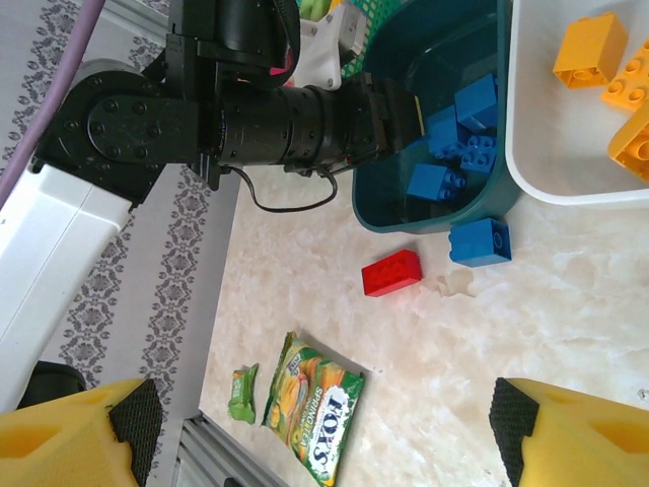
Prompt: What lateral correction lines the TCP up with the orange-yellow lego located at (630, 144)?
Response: right by 201 millimeters

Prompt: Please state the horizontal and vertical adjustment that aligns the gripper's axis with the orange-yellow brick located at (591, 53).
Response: right by 195 millimeters, then up by 75 millimeters

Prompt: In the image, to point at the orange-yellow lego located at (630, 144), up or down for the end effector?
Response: up

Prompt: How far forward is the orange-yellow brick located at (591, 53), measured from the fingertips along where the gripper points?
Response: approx. 251 millimeters

